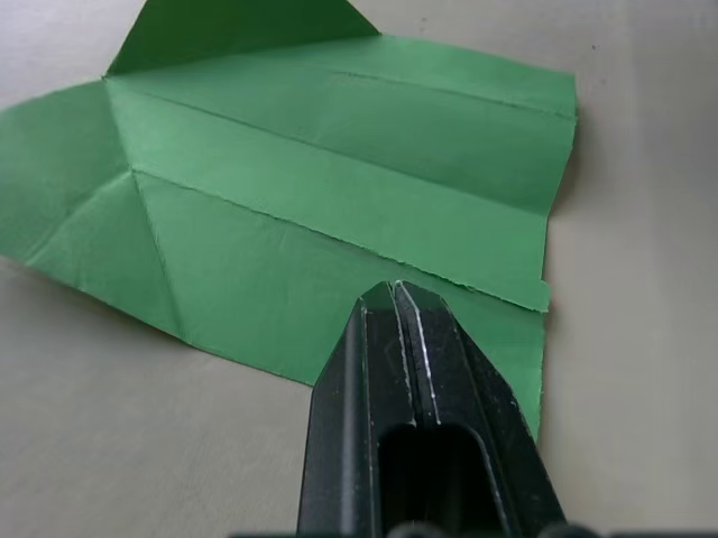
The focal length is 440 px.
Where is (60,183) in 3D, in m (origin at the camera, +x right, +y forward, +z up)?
(-0.078, 0.114, 0.022)

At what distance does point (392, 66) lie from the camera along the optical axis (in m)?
0.158

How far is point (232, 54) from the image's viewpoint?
0.506ft

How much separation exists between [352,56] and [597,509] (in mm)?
152

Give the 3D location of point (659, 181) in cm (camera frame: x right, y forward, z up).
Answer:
(9.8, 14.4, 2.8)

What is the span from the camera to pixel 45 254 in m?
0.101

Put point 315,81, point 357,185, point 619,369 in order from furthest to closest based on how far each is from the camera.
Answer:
point 315,81
point 357,185
point 619,369

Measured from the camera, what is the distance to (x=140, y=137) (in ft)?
0.430

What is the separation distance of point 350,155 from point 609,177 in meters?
0.085

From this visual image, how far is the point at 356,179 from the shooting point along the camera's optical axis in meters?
0.128

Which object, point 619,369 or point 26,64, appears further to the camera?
point 26,64

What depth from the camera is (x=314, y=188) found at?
0.124 metres

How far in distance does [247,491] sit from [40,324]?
6.1 cm

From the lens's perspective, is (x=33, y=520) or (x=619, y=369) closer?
(x=33, y=520)

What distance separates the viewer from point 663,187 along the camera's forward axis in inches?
5.58

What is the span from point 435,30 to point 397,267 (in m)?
0.127

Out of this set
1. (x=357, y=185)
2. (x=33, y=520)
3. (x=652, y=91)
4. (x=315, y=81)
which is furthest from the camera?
(x=652, y=91)

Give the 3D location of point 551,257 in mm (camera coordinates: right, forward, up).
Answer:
(53, 121, 3)

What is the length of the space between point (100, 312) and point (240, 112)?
2.98 inches

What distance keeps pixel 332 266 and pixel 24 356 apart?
7.1 centimetres

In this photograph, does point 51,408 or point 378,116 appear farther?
point 378,116

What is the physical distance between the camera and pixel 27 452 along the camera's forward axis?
0.087 meters

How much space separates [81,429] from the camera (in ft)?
0.294
